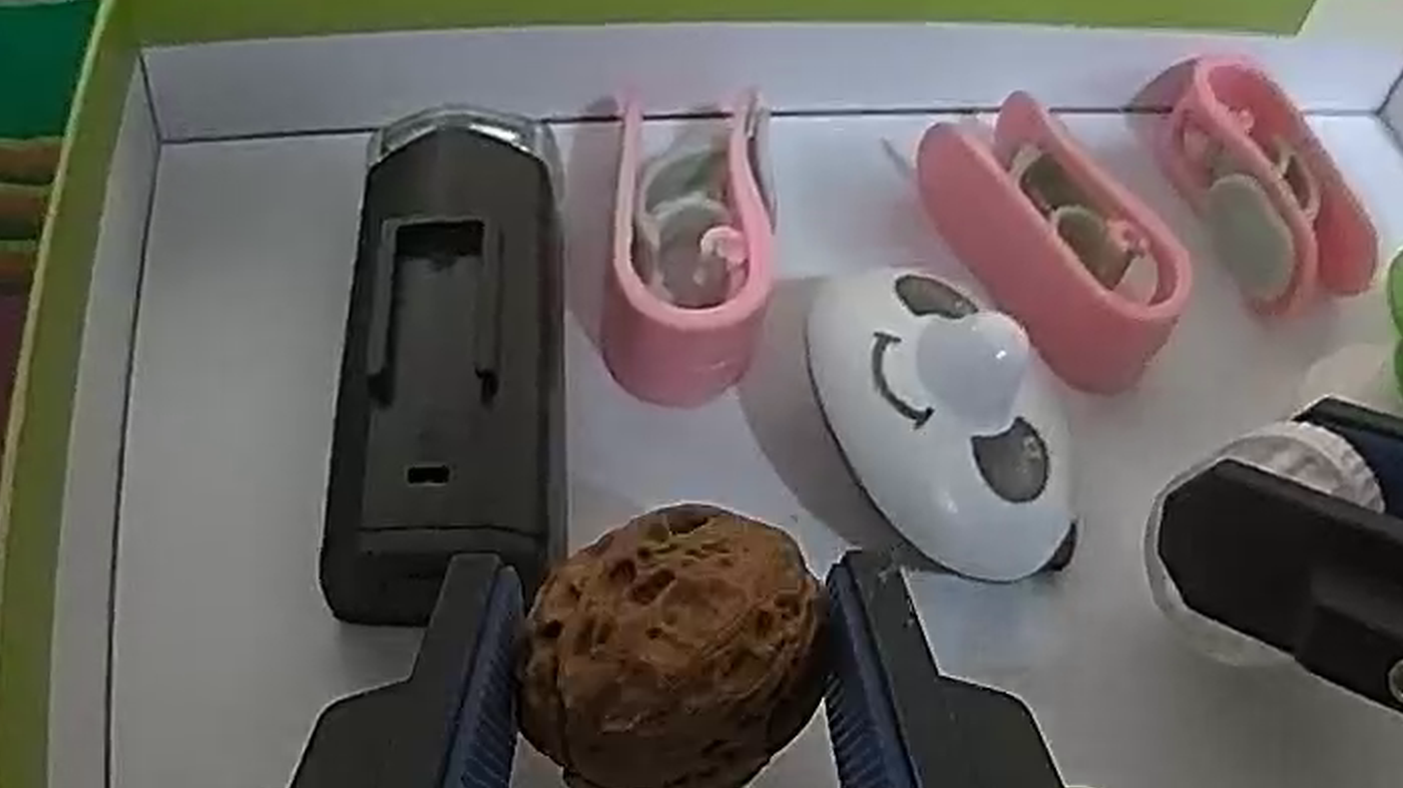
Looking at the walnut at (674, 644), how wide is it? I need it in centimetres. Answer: For the walnut at (674, 644), the width is 2.9cm.
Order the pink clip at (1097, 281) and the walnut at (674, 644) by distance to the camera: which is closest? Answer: Between the walnut at (674, 644) and the pink clip at (1097, 281), the nearer to the camera turns out to be the walnut.
